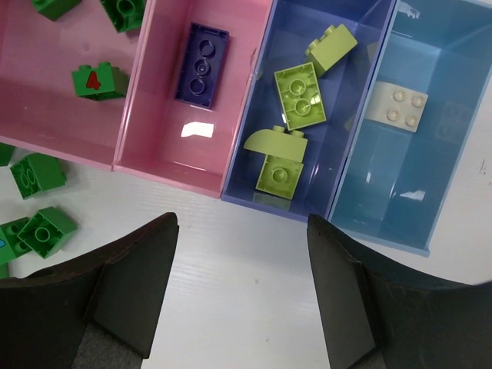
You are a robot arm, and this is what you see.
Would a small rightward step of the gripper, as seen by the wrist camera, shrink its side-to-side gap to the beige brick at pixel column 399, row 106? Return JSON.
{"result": "yes"}
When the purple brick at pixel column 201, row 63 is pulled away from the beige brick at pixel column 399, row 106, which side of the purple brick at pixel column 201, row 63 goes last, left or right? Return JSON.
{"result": "right"}
